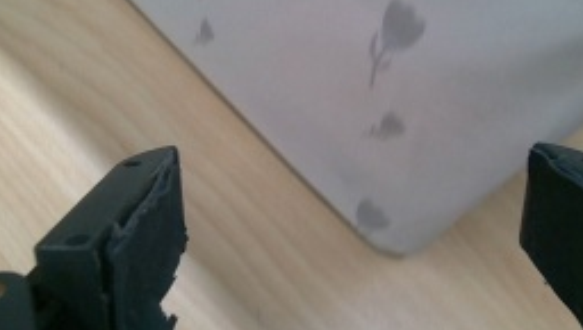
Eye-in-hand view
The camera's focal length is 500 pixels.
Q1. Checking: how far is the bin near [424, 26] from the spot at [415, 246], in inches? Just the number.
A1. 4.7

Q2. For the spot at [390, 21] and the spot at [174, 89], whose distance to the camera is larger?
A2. spot at [174, 89]

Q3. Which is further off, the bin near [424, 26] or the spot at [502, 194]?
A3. spot at [502, 194]

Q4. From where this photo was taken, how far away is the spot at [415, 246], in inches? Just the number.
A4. 9.9

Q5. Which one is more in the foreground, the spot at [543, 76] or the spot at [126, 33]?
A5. spot at [543, 76]

